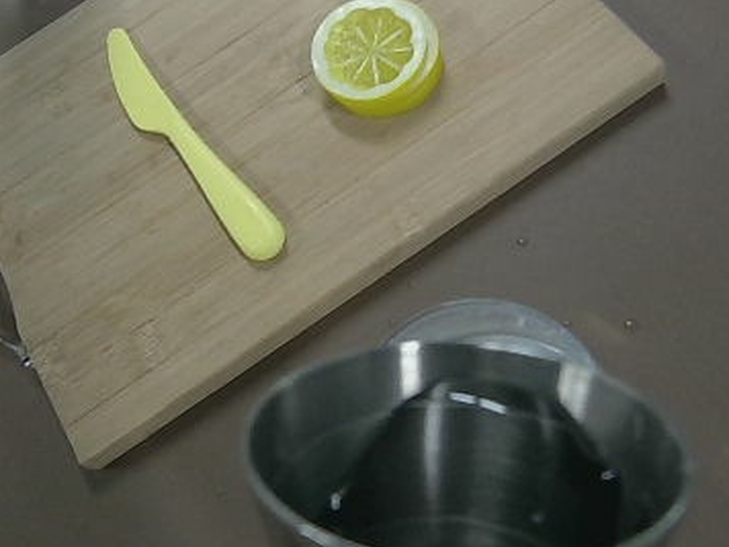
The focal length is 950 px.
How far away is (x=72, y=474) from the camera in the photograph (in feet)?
1.487

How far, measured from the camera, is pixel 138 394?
44.2 centimetres

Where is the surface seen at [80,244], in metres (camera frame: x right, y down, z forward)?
(-0.142, -0.014, 0.475)

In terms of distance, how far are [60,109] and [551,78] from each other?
260mm

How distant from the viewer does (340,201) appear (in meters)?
0.453

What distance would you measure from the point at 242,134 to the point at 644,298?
0.209 meters

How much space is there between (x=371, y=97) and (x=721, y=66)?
17.0cm

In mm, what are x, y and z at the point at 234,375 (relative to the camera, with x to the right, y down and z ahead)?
(-60, 47, 446)

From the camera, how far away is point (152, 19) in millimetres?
516

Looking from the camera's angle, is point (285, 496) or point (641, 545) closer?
point (641, 545)

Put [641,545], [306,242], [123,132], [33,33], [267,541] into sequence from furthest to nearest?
[33,33]
[123,132]
[306,242]
[267,541]
[641,545]

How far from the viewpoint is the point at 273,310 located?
442 millimetres

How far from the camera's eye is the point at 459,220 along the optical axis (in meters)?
0.448

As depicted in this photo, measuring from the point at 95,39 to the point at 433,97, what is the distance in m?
0.197

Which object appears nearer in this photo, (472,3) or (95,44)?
(472,3)

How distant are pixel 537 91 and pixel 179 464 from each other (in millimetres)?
242

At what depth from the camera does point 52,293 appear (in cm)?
46.9

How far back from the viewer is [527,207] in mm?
449

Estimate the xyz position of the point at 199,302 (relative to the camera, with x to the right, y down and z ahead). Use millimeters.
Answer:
(-78, 13, 451)

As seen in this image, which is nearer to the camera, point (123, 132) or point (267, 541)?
point (267, 541)

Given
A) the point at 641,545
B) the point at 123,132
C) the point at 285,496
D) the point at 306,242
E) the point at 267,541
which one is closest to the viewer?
the point at 641,545

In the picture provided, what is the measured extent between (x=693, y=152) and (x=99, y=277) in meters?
0.290

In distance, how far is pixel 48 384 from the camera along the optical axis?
1.485ft
